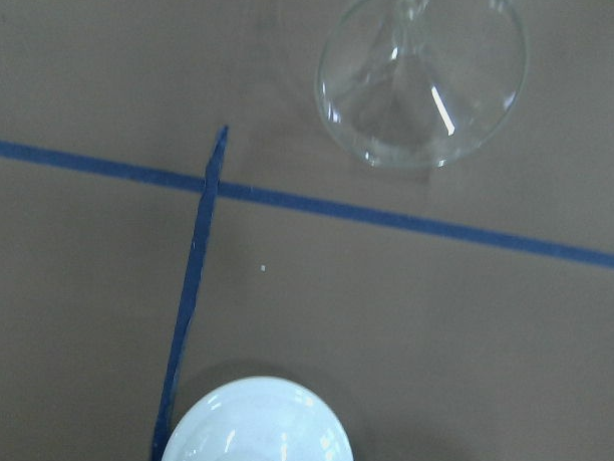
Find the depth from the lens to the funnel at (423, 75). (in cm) around 32.0 cm
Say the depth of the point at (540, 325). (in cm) around 30.1 cm
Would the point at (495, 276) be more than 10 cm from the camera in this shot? yes
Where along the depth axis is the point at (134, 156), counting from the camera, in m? around 0.288 m
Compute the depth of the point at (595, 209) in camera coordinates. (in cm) around 32.0 cm
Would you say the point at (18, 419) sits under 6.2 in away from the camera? no
